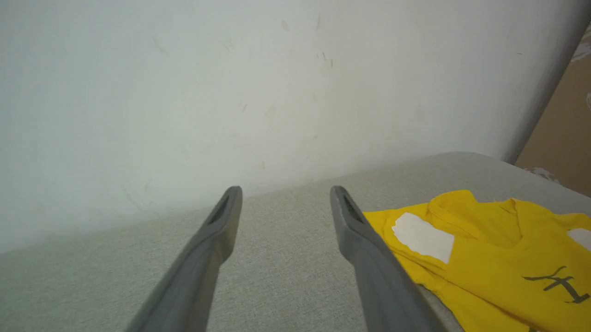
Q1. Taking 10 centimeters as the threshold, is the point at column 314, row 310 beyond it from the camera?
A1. Yes.

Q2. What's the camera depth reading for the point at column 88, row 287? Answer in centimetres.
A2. 22.3

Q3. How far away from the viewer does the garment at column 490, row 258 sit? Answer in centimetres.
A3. 22.7

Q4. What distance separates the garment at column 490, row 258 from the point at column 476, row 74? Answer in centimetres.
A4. 59.3

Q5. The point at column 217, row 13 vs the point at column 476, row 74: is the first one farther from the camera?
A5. No.

